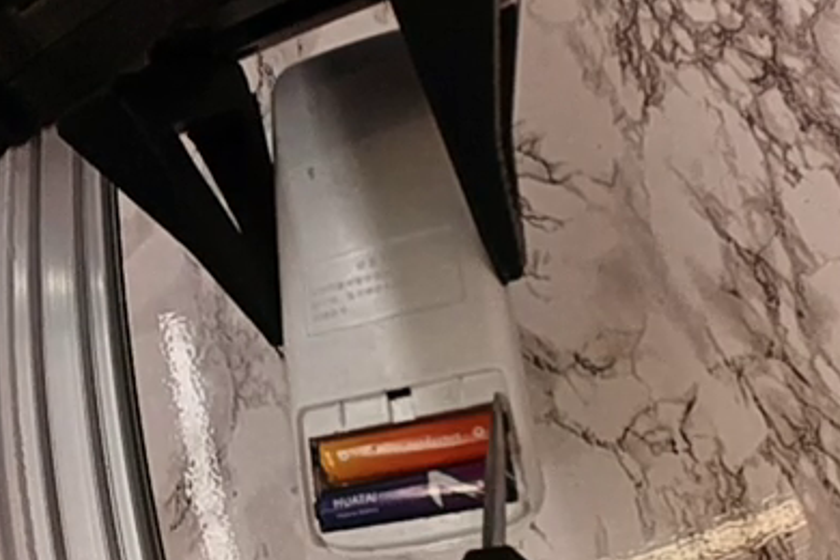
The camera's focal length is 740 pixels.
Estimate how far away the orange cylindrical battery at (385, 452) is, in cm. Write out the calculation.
Physical span ≈ 3.8 cm
Edge pixels: (320, 465), (487, 433)
Span in pixels = √((487 - 320)² + (465 - 433)²) = 170 px
Depth = focal length · physical span / span in pixels = 740 · 3.8 / 170 = 16.5 cm
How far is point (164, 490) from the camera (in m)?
0.313
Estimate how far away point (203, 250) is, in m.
0.161
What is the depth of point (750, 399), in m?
0.330
